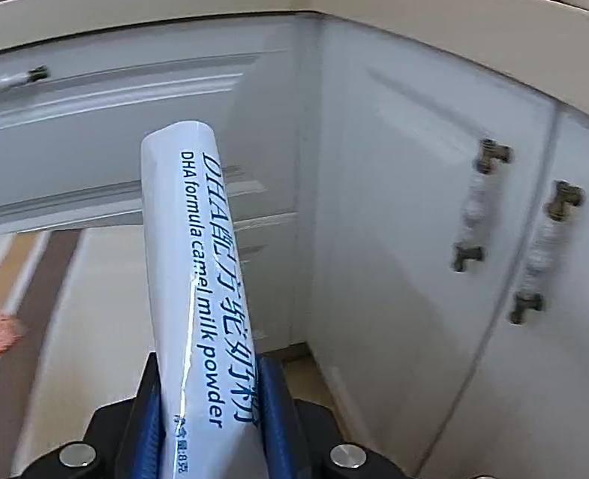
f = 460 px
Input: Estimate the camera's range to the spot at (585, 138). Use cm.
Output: about 25.9 centimetres
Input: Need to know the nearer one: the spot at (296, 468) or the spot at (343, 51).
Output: the spot at (296, 468)
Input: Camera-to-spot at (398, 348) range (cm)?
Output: about 56.2 centimetres
